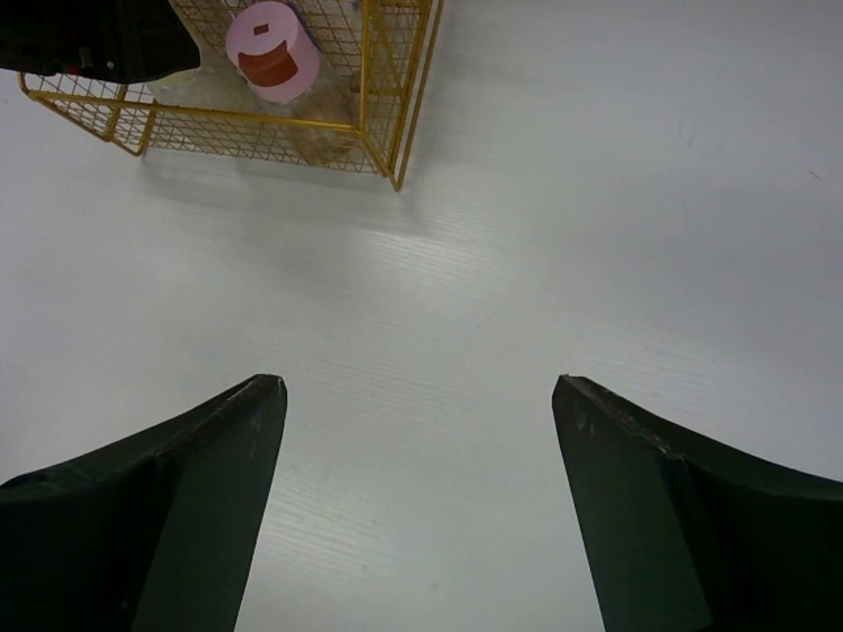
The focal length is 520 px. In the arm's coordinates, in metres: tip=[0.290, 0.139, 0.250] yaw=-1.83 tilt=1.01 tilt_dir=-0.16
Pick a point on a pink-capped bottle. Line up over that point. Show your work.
Pink-capped bottle: at (282, 65)
Where the gripper would land: (478, 390)
Offset right in the image ≈ -0.098 m
Offset up in the image ≈ 0.186 m
Image right, in the arm's axes = (cos(yaw), sin(yaw)) = (cos(-1.83), sin(-1.83)) = (-0.256, -0.967)
Image up, in the arm's axes = (-sin(yaw), cos(yaw)) = (0.967, -0.256)
Move = offset right × image right + offset up × image up = -0.098 × (-0.256, -0.967) + 0.186 × (0.967, -0.256) = (0.205, 0.047) m
Target = tip + move = (0.290, 0.139) + (0.205, 0.047) = (0.495, 0.186) m
Distance to move = √(0.205² + 0.047²) = 0.210 m
Lined up before moving (within 0.02 m)? 0.210 ≥ 0.02, so no
